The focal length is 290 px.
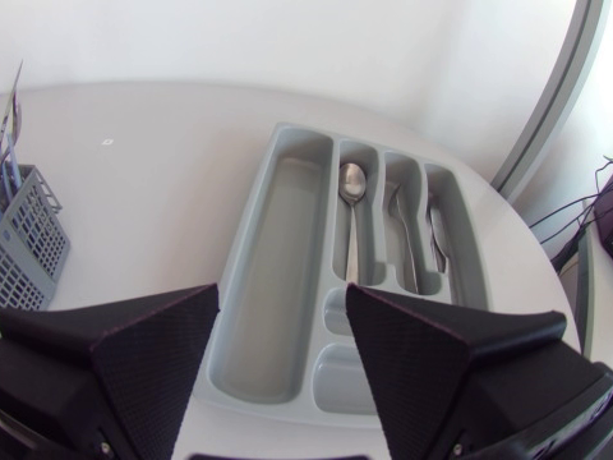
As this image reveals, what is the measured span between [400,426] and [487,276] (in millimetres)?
288

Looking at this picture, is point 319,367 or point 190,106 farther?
point 190,106

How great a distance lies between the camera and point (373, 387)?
8.8 cm

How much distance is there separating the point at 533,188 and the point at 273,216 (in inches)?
38.70

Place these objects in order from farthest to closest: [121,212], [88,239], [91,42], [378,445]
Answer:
[91,42] > [121,212] > [88,239] > [378,445]

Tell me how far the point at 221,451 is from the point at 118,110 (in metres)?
0.596

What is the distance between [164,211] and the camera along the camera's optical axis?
0.327m

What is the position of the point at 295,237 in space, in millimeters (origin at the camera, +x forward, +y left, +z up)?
(338, 13, -8)

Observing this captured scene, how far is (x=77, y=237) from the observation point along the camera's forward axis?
272 millimetres

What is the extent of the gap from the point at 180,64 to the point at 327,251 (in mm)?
580

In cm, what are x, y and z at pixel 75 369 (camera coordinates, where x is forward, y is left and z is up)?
(3.4, 3.9, -2.5)

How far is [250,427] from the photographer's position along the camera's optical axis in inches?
7.85

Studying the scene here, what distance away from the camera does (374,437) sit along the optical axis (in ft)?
0.683

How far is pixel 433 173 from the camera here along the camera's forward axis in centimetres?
41.3

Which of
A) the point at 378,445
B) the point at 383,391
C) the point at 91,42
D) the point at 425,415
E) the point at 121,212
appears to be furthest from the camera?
the point at 91,42

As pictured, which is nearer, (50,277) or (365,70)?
(50,277)

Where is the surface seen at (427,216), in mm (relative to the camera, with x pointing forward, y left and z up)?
(404, -179, 18)

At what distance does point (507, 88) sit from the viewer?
0.563 meters

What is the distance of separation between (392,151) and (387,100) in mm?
311

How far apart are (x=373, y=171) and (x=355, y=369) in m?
0.258

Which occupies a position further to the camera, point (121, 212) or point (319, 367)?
point (121, 212)

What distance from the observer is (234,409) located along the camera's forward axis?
0.597 ft

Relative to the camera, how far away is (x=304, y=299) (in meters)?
0.283
